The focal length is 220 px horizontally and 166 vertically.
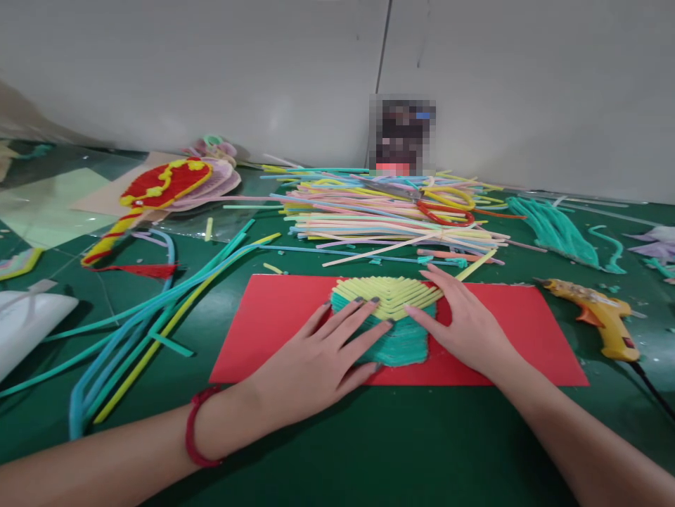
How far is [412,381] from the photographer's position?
0.217 meters

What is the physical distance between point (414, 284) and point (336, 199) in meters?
0.205

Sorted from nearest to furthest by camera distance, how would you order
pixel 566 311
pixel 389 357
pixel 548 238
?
1. pixel 389 357
2. pixel 566 311
3. pixel 548 238

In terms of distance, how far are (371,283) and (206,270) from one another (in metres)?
0.210

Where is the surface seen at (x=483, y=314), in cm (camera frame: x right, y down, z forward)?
(15.7, 8.7, 21.6)

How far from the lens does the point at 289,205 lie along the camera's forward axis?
1.131 ft

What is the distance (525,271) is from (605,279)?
0.133 m

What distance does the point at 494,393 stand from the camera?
20.8 cm

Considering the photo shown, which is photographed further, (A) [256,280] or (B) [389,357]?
(A) [256,280]

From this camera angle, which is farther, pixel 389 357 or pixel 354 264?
pixel 354 264

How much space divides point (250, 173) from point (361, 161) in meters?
0.217

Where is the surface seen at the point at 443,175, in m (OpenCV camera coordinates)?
(0.204, -0.199, 0.396)

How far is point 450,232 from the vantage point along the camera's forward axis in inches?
12.13

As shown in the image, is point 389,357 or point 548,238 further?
point 548,238

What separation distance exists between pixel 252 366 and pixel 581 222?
626 mm

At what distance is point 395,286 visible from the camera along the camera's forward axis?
10.77 inches

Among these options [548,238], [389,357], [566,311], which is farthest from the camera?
[548,238]

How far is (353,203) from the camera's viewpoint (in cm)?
33.8

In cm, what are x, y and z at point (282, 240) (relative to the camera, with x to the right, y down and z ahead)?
(-8.2, -2.6, 34.2)

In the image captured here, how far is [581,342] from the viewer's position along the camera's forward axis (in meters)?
0.239

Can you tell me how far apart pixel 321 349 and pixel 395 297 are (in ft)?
0.372

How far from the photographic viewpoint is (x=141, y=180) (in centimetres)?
38.9

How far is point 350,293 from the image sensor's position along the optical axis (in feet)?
0.881
